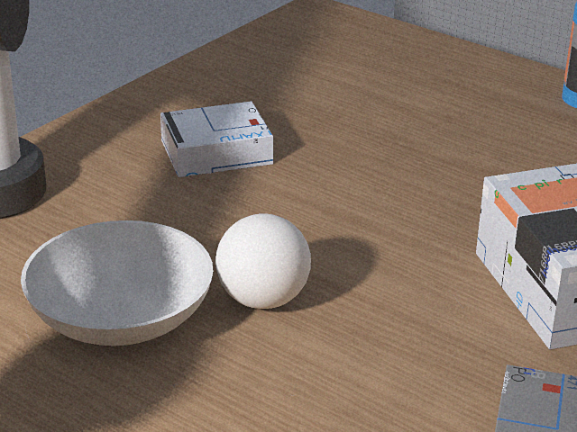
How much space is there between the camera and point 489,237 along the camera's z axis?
3.063 ft

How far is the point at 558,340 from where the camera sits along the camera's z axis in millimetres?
862

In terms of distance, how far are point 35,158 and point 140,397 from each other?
270 millimetres

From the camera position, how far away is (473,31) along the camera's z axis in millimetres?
1523

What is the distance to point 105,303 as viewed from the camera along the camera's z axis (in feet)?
2.94

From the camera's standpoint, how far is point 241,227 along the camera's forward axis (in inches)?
34.40

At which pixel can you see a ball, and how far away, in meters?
(263, 261), 0.858 meters

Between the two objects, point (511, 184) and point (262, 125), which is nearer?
point (511, 184)

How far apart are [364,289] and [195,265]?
12.4 centimetres

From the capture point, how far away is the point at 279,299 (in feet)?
2.87

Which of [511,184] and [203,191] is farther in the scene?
[203,191]

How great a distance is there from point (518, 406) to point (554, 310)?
9.8 centimetres

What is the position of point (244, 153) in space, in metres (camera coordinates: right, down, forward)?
(-0.036, -0.052, 1.059)

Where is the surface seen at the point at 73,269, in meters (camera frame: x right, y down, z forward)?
(-0.154, 0.038, 0.912)

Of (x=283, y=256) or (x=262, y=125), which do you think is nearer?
(x=283, y=256)

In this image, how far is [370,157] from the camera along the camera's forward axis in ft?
3.56

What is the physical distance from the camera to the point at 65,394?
81.9 cm

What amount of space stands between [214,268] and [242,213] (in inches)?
3.11
